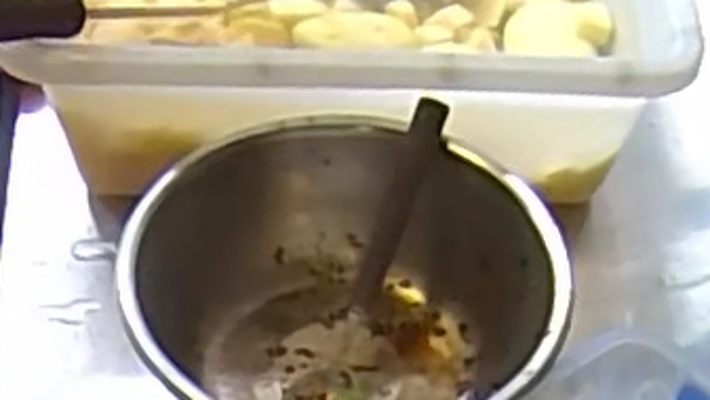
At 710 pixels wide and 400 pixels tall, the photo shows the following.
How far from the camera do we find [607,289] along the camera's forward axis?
0.738m

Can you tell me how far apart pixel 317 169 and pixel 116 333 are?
13.7 centimetres

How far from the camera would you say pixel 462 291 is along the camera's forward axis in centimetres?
69.3

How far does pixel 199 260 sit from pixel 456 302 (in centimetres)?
14.1

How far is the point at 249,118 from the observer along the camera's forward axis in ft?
2.248

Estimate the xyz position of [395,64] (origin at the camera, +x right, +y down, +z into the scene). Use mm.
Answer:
(20, -67, 645)

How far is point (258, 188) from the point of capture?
0.667 m

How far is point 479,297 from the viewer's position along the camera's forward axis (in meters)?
0.685

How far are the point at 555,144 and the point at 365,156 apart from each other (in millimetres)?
111

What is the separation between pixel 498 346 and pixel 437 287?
0.049 m

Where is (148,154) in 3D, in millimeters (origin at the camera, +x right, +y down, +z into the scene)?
(-114, -25, 714)

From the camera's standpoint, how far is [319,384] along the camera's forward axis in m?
0.653

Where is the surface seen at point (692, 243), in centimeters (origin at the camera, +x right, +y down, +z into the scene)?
(19.6, 2.5, 75.0)

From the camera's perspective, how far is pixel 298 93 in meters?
0.659

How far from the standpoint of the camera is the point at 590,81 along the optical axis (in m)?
0.658

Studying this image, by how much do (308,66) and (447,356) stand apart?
17.1cm

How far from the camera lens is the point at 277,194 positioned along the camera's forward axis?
27.15 inches

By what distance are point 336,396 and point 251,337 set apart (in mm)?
63
